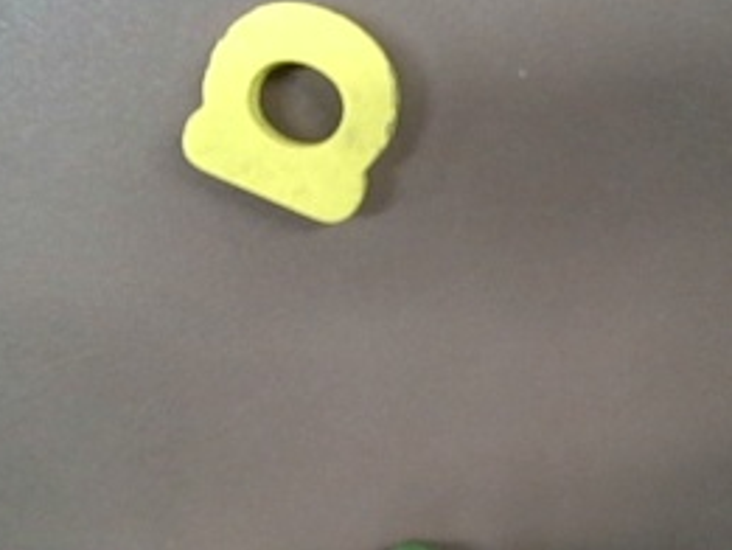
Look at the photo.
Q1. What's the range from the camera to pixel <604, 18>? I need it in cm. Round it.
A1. Around 14 centimeters.

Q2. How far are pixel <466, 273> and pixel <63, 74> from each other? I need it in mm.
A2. Around 60 millimeters.

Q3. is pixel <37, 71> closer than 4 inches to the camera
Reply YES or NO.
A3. NO.

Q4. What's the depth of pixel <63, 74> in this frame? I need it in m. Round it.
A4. Around 0.15 meters.

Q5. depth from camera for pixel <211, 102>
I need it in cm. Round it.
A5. Around 14 centimeters.

